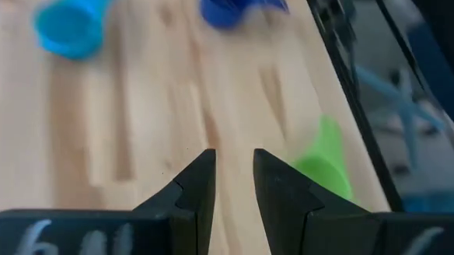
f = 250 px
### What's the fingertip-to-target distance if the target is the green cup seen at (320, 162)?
approx. 20.5 cm

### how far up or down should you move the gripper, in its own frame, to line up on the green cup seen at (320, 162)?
8.8 cm down

